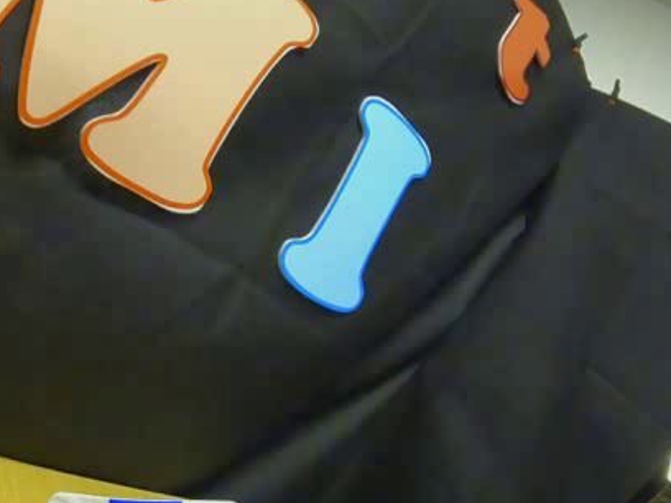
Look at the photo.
What is the direct line distance between point (71,405) and point (472,122)? In mm, please. Just the number. -> 678
In this picture, how far from the camera is point (385,370)? In mm, please. Just the number. -> 768
what is distance of point (444,247) to the camera
In mm, please. Just the number. -> 764
From point (385,370), how far is point (198,194)? In mm, please. Just the number. -> 433
how far away is point (27,466) from the camera in this shot
In mm, please. Just the number. -> 439
Depth check: is point (71,405) in front of point (421,97) from the camera's point of view? Yes or no? -> Yes
Between point (444,247) and point (27,466), what's the distance? In mm, please. Just the number. -> 636
